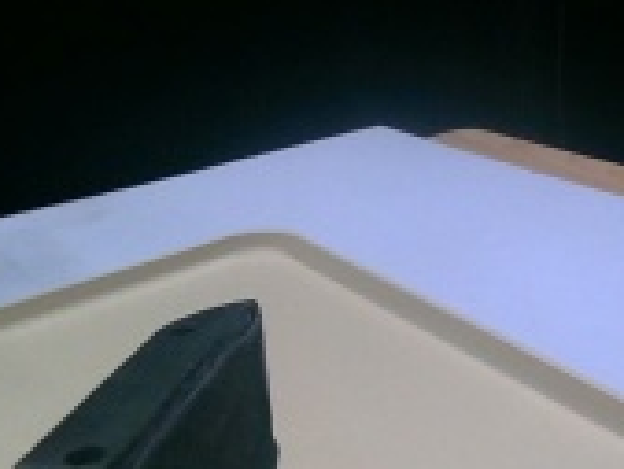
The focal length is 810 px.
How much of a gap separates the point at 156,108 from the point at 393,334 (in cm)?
75.5

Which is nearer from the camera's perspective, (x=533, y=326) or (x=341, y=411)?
(x=341, y=411)

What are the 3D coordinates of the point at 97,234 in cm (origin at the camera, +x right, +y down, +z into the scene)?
(-13.3, 0.1, 55.9)

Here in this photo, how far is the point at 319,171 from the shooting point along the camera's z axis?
2.077ft

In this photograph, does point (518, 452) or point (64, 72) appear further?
point (64, 72)

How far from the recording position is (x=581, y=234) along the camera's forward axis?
462mm

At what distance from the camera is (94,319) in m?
0.438

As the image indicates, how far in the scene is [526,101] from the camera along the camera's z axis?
1.495 meters

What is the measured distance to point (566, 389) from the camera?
297mm

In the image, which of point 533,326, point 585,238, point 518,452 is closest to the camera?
point 518,452

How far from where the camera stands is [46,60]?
98.4 centimetres

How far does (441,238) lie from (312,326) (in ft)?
0.417

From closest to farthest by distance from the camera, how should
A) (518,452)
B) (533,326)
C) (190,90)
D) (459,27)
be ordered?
(518,452), (533,326), (190,90), (459,27)

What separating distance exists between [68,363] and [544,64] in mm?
1302

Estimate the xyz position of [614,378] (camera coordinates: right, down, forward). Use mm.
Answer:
(126, 60, 318)

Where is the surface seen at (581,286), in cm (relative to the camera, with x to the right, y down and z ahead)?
(13.9, 2.6, 39.8)

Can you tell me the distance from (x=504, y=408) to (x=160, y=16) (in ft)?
2.782

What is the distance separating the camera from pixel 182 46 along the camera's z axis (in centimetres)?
107.1

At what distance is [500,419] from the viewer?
0.979ft

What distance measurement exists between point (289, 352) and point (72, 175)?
706 mm

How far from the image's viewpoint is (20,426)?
35.1cm

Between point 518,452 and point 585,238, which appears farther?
point 585,238

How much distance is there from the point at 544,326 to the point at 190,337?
0.993 feet
